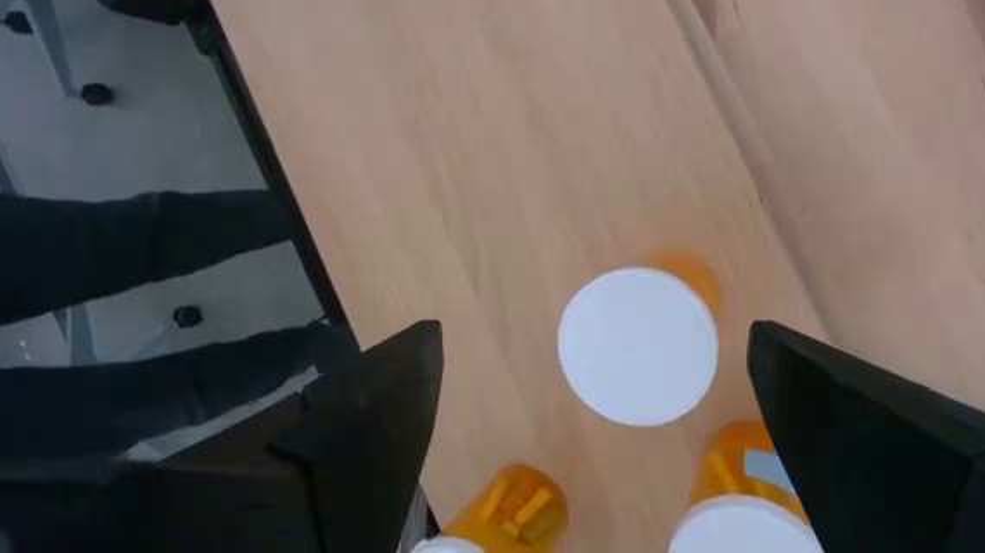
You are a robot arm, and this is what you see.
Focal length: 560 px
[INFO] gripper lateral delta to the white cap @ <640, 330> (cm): right: 1.5
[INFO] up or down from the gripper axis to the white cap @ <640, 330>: down
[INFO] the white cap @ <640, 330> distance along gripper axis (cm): 4.1
